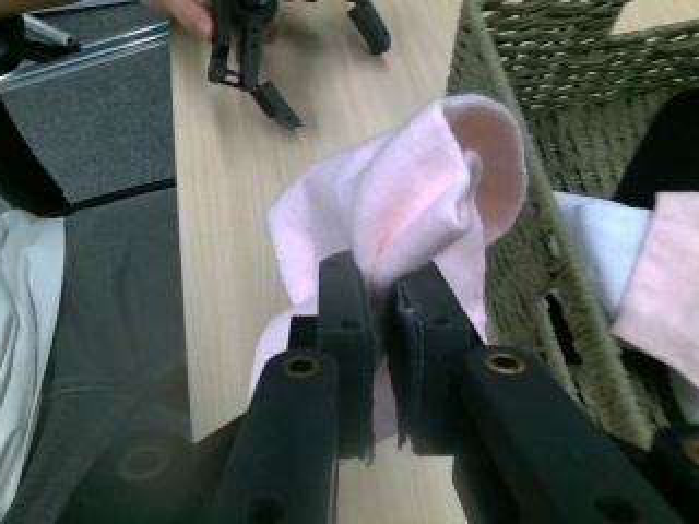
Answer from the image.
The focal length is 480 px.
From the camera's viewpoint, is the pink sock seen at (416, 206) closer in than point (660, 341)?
yes

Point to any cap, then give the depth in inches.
not in view

